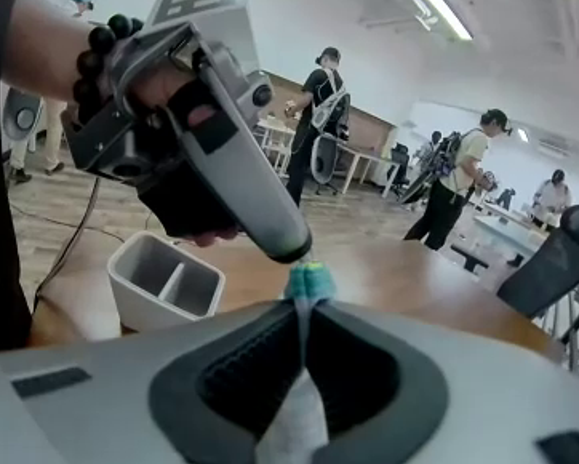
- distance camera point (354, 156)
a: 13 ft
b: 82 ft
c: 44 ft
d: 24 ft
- a
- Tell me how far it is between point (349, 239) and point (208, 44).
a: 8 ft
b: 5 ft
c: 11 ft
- a
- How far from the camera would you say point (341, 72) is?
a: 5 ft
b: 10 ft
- b
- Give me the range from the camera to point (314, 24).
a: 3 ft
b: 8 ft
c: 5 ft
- b
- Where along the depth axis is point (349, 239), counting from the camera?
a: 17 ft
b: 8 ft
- b
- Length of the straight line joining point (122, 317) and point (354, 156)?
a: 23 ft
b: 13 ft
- b
